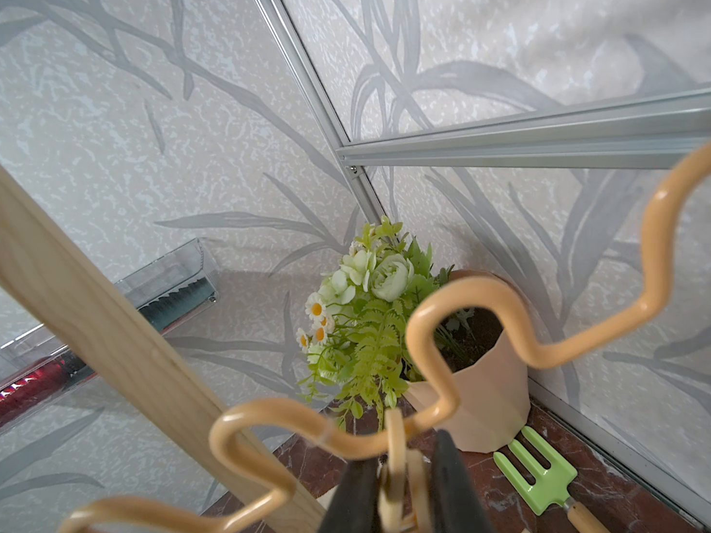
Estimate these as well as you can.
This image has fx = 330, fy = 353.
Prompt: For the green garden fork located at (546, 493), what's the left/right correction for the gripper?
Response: 17.2 cm right

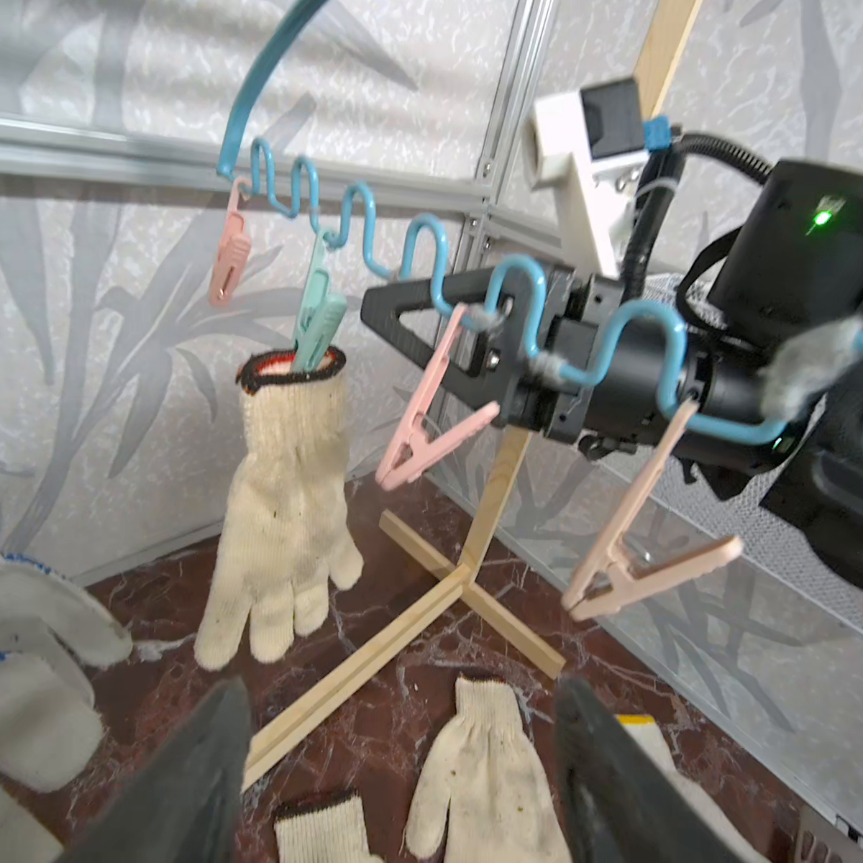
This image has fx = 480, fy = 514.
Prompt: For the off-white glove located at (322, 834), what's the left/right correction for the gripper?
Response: 5.8 cm left

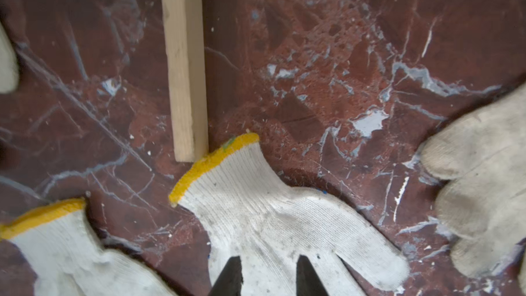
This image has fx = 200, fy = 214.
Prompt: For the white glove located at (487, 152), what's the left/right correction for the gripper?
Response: 13.5 cm right

